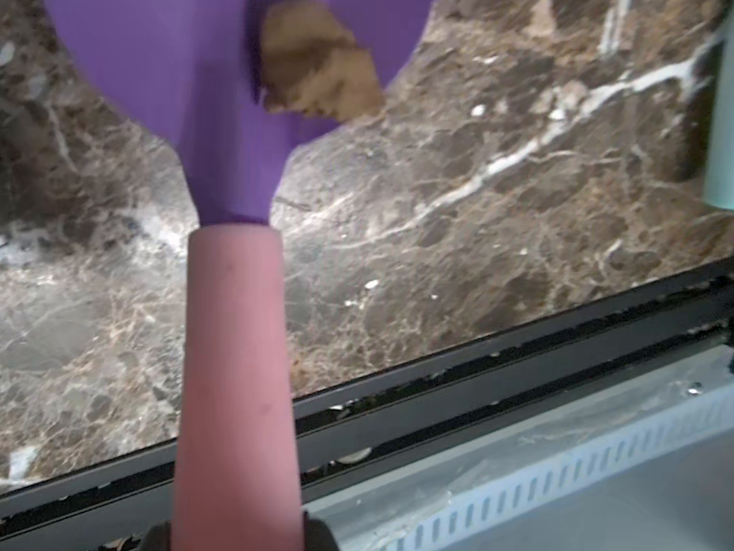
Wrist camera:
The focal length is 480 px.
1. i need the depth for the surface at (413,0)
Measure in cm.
9.2 cm
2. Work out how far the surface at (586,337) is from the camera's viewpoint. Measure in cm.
29.6 cm
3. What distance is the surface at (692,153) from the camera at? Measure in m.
0.278 m
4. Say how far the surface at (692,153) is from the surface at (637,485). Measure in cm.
21.5 cm
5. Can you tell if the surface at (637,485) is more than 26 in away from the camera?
no
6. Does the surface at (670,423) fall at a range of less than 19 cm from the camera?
no
